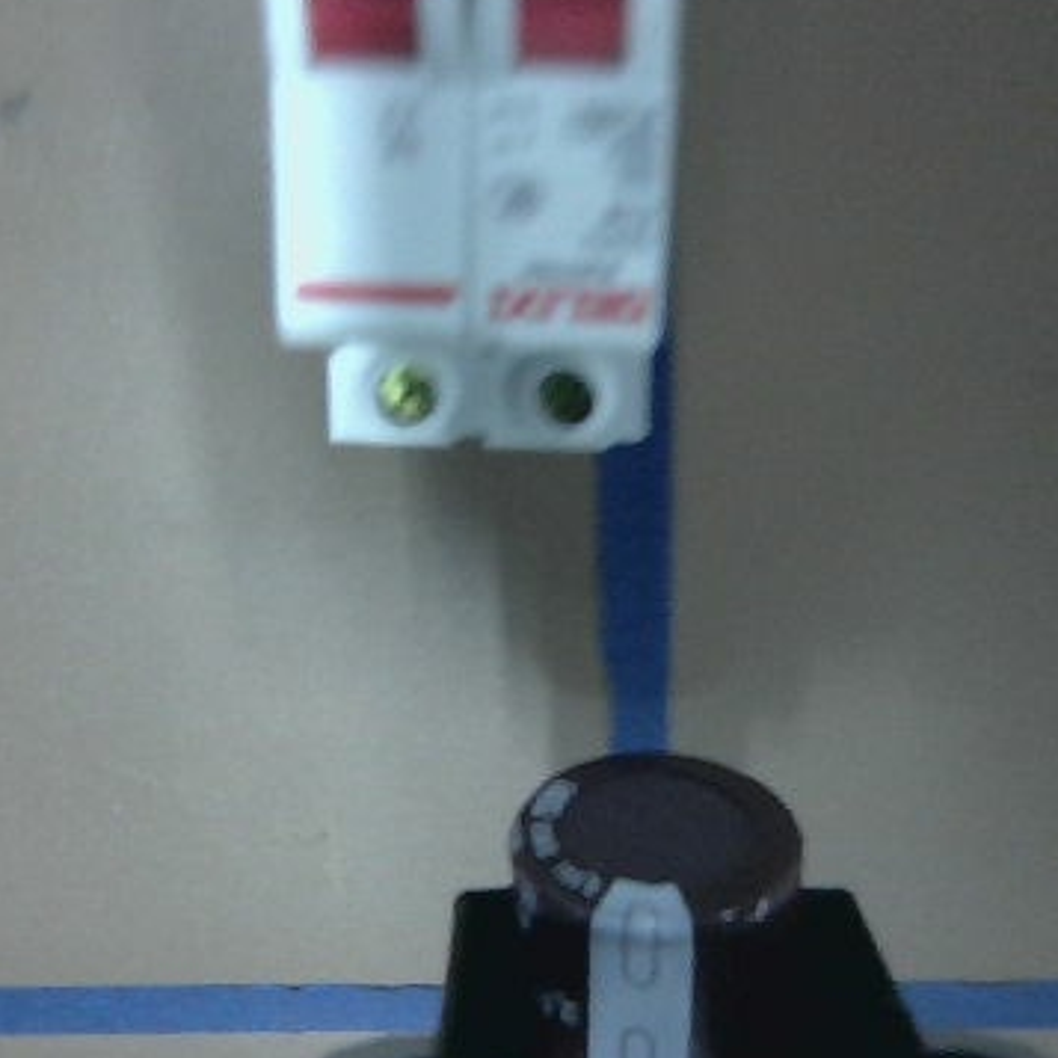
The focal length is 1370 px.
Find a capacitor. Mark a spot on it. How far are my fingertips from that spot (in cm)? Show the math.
Where the fingertips would meet: at (650, 974), depth ≈ 16.0 cm
Capacitor: at (650, 860), depth ≈ 14.2 cm
Forward = object depth - fingertip depth = 14.2 - 16.0 = -1.8 cm
Right of the fingertips ≈ -0.1 cm
Down from the fingertips ≈ -1.8 cm
Straight-line distance = sqrt(forward^2 + right^2 + down^2) = sqrt((-1.8)^2 + (-0.1)^2 + (-1.8)^2) = 2.5 cm
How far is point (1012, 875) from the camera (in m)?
0.21
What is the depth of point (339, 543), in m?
0.20
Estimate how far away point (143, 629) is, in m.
0.20
